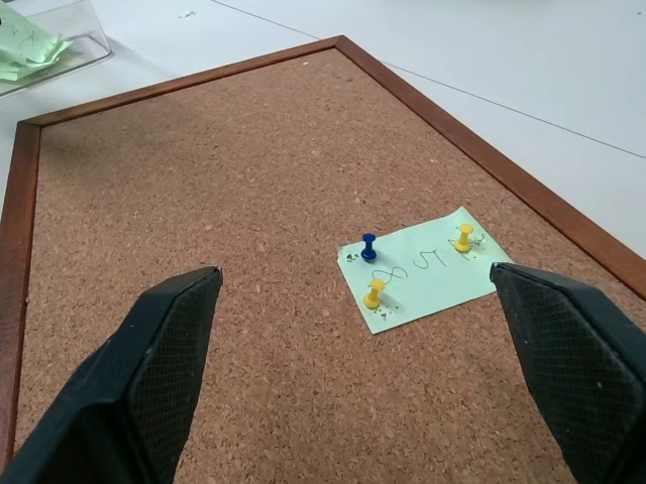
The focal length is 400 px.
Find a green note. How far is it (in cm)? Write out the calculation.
Pixel: (428, 267)
Endpoints: (351, 293), (496, 242)
Size in pixels = sqrt((496 - 351)^2 + (293 - 242)^2) = 154 px
Real size ≈ 7.8 cm
Depth = focal length * real size / size in pixels = 400 * 7.8 / 154 = 20.3 cm
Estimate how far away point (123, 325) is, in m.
0.070
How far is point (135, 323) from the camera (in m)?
0.071
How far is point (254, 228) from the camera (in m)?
0.217
